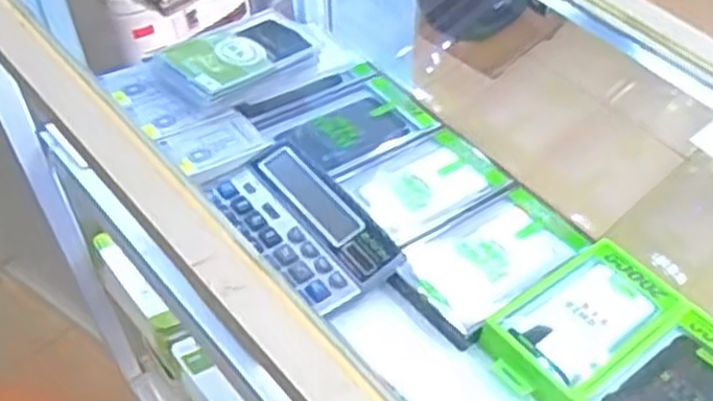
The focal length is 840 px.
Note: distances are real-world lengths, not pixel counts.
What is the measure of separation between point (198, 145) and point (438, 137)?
0.27 meters

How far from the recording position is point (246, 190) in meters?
0.82

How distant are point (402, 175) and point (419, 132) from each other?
8.0 cm

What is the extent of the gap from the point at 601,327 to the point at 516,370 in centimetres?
9.3

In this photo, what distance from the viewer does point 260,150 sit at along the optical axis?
2.778ft

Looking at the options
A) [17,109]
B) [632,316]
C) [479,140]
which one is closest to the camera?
[632,316]

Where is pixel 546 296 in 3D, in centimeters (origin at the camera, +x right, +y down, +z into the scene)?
(17.4, 8.7, 76.2)

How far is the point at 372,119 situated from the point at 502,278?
252mm

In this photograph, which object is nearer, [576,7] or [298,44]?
[576,7]

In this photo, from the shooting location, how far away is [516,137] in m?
0.93

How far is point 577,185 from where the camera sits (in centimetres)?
88.8

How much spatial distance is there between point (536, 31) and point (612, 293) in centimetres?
165.9

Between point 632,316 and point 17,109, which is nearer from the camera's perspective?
point 632,316

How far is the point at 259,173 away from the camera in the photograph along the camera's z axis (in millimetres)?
837

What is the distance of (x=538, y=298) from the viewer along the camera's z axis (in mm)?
762

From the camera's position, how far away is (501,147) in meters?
0.92

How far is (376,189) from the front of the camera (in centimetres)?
85.2

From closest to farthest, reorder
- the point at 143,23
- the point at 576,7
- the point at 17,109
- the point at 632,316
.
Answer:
the point at 576,7, the point at 632,316, the point at 17,109, the point at 143,23

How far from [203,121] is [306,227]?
0.17 m

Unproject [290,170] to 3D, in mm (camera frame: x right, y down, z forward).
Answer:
(-66, -30, 841)

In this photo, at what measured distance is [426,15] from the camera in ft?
3.47

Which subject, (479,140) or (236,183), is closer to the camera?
(236,183)

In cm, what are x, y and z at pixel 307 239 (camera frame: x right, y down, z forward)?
(-4.5, 3.6, 77.6)
